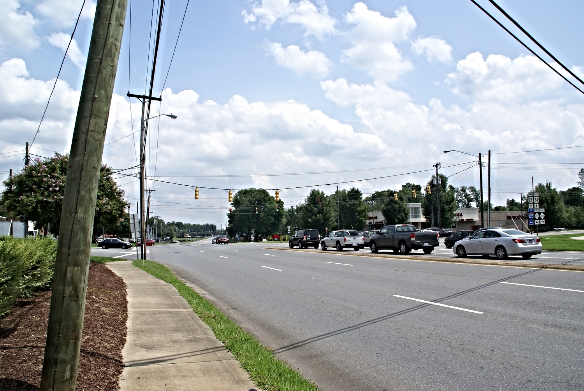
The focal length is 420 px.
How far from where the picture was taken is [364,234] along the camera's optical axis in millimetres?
55438

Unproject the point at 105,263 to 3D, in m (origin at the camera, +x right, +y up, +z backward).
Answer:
(-9.23, -3.36, -20.53)

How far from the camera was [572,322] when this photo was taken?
23.1ft

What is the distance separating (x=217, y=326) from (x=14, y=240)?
600 cm

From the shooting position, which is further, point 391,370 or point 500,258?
point 500,258

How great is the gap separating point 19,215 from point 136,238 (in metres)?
9.43

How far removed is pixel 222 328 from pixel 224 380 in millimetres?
2435

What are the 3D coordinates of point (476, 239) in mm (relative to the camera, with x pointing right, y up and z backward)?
(9176, -2199, -20672)

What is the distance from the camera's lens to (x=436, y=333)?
22.2ft

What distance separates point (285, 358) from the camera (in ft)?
19.6

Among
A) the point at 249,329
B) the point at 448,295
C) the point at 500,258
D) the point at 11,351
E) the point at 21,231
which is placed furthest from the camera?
the point at 21,231

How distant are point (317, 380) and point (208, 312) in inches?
158

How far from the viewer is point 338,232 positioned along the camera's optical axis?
111ft

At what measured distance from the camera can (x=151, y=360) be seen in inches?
213

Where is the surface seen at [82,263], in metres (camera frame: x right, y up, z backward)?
(-1.77, -0.57, -3.51)

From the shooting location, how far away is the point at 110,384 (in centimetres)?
440

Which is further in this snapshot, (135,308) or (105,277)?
(105,277)

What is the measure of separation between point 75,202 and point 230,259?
2264 centimetres

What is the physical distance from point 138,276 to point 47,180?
5.80 metres

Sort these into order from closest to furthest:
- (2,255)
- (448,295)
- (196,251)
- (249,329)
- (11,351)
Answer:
(11,351) → (2,255) → (249,329) → (448,295) → (196,251)

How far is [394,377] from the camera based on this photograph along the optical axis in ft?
16.5

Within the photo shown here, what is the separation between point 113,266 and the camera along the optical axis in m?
19.4

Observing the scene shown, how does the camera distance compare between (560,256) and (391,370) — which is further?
(560,256)
